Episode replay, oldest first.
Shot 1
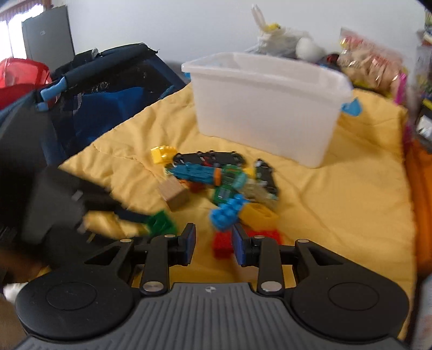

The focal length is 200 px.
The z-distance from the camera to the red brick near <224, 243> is 18.5 centimeters.
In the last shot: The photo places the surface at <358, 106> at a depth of 22.1 centimeters.
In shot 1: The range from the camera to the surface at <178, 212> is 23.4 centimeters.
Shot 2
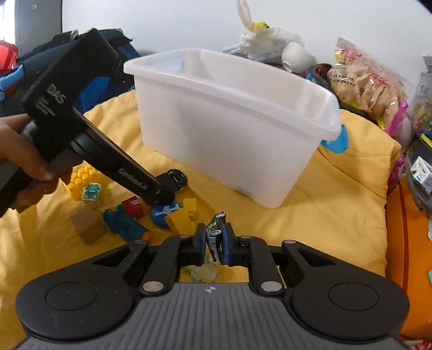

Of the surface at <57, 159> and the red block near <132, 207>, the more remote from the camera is the red block near <132, 207>.
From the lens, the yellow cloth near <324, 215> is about 23.6 centimeters away.
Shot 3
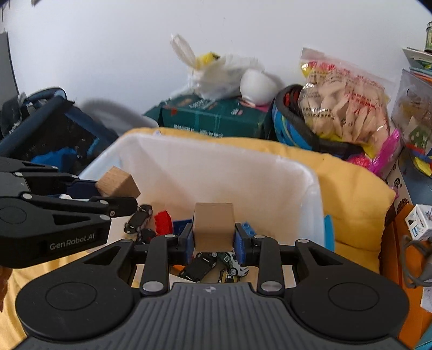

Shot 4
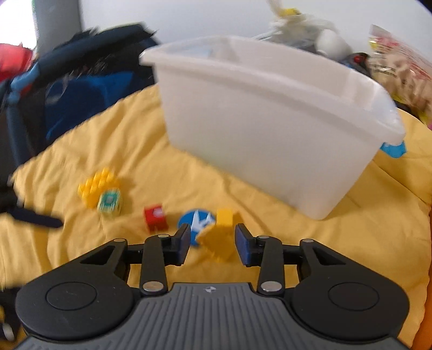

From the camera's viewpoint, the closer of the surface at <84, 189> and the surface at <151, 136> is the surface at <84, 189>.
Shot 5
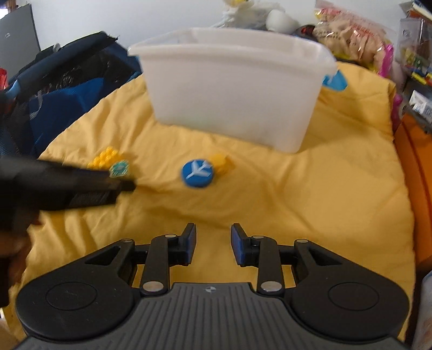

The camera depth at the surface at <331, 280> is 5.5 centimeters.
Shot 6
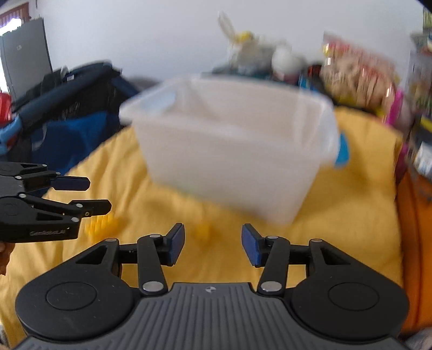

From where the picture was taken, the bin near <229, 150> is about 19.9 centimeters away.
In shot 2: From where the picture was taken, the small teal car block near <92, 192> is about 20.3 centimeters away.
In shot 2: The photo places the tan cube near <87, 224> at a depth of 16.6 centimeters.
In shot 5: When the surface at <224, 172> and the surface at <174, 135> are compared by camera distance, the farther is the surface at <174, 135>.
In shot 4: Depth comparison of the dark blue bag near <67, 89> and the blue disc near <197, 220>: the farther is the dark blue bag.
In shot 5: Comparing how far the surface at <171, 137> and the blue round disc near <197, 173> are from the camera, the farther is the surface at <171, 137>.
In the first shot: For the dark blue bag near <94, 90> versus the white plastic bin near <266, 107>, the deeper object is the dark blue bag.
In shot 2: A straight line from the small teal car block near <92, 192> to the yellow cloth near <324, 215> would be 29.1 centimeters long.
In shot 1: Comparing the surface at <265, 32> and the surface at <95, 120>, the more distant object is the surface at <95, 120>.
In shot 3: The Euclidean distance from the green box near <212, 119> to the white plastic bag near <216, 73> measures 10.1 centimeters.
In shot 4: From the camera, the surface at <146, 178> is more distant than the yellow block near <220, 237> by 6.8 centimeters.
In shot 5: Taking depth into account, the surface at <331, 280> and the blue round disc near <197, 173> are 18.4 centimeters apart.
